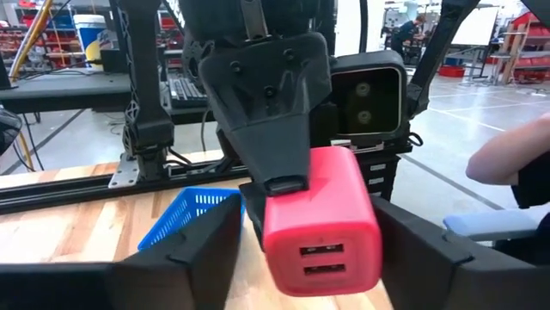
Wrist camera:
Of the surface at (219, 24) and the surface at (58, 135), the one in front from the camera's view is the surface at (219, 24).
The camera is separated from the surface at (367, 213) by 7.4 cm.
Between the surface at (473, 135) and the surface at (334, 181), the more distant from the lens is the surface at (473, 135).
